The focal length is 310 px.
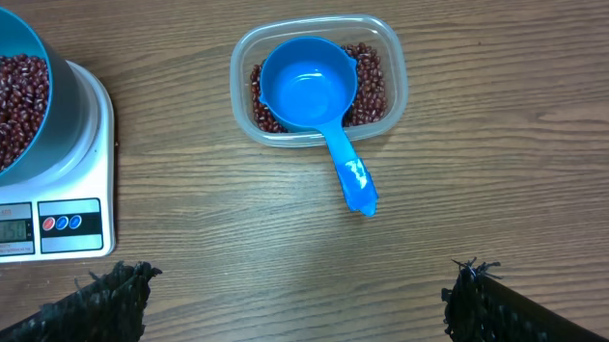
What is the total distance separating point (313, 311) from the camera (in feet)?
1.084

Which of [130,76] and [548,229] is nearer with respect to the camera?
[548,229]

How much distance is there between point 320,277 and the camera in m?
0.334

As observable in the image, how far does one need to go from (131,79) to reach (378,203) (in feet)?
1.053

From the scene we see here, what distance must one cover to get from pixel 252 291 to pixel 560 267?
1.072 ft

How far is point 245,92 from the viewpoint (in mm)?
307

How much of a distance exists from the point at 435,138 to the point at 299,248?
0.636 ft

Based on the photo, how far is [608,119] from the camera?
0.347m

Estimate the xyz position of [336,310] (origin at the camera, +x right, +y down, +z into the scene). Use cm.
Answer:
(3.4, 14.7, 33.0)

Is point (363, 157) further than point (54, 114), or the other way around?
point (363, 157)

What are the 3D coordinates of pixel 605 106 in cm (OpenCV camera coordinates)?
(33.7, -7.2, 34.9)

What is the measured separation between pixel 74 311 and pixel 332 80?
0.295 meters

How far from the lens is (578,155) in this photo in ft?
1.124

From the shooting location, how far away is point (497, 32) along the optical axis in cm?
36.3

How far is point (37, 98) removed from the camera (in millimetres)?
310

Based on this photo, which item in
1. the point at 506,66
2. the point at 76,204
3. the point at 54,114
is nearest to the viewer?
the point at 54,114

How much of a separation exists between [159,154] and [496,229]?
38.1 centimetres

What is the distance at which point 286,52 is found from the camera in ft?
0.965

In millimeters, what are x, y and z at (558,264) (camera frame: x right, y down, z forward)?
(268, 99, 329)

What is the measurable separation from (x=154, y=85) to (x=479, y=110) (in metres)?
0.375

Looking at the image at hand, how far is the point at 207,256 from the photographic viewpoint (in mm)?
340

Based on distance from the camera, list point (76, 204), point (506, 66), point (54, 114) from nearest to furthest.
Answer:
point (54, 114), point (76, 204), point (506, 66)
